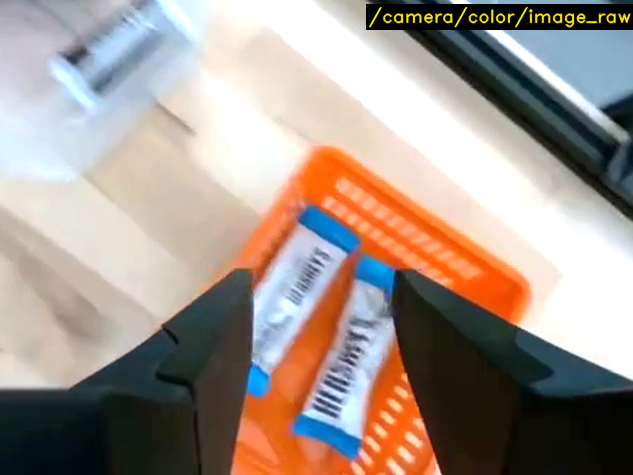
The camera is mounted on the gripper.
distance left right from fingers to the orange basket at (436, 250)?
2.2 inches to the right
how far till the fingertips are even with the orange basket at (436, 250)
around 3.9 inches
